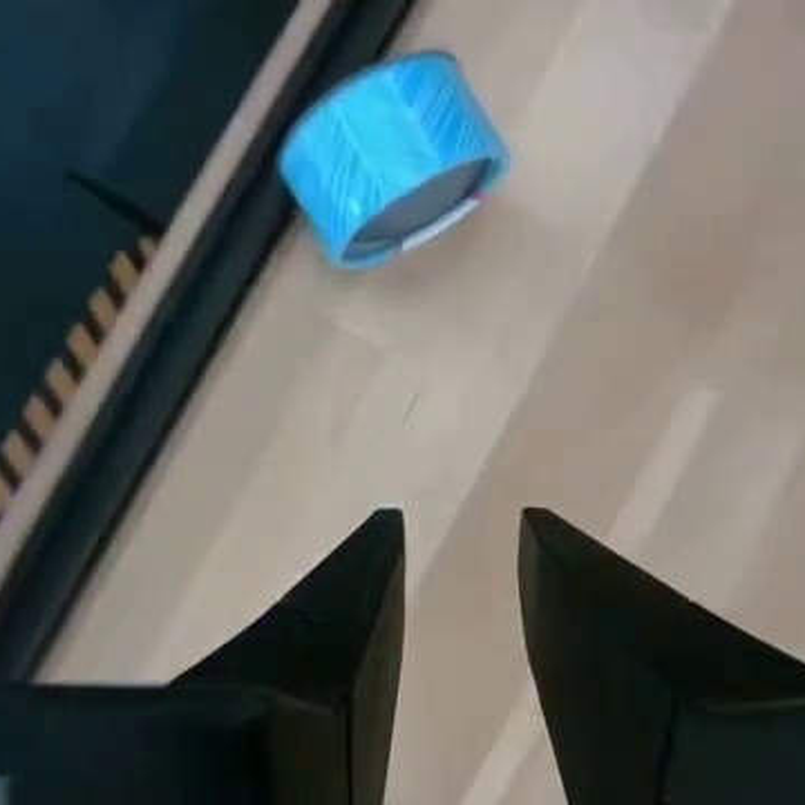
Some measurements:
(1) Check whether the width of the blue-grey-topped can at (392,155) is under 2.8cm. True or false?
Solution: False
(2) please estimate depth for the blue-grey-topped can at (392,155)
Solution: Approx. 19.2cm
